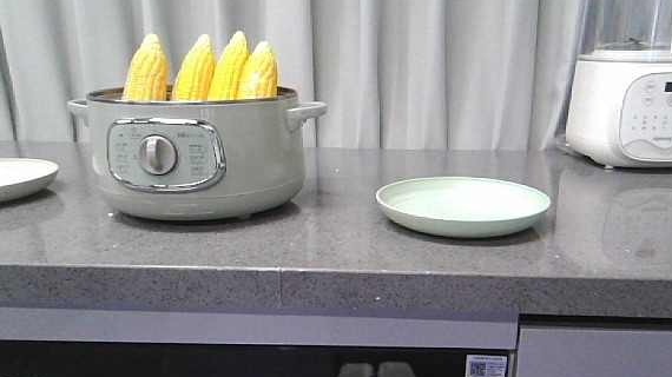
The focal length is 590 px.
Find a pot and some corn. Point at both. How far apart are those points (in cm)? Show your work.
Pot: pixel (192, 160), depth ~ 60.3 cm
Corn: pixel (147, 70), depth ~ 71.9 cm
Offset across the image ~ 15.8 cm
Depth offset = 71.9 - 60.3 = 11.6 cm
Straight-line distance = sqrt(offset across the image**2 + depth offset**2) = sqrt(15.8**2 + 11.6**2) = 19.6 cm
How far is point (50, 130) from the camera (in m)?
1.163
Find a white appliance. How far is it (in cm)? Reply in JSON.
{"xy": [645, 90], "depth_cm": 87.6}
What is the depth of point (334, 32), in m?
1.076
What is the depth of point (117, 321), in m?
0.579
